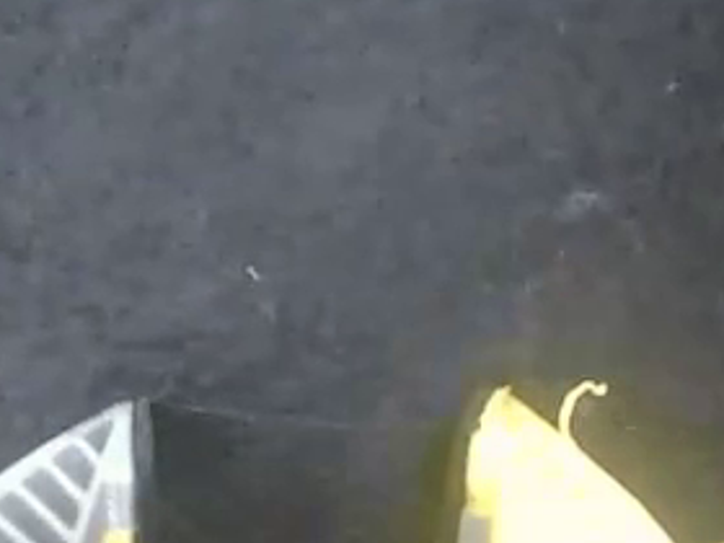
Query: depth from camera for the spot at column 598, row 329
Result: approximately 11.9 centimetres
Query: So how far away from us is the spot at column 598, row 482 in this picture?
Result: approximately 10.8 centimetres
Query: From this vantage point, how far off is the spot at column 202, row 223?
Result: approximately 10.9 centimetres
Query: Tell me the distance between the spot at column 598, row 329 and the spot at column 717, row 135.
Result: approximately 2.2 centimetres
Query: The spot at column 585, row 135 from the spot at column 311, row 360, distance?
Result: approximately 3.4 centimetres
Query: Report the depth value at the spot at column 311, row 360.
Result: approximately 11.5 centimetres
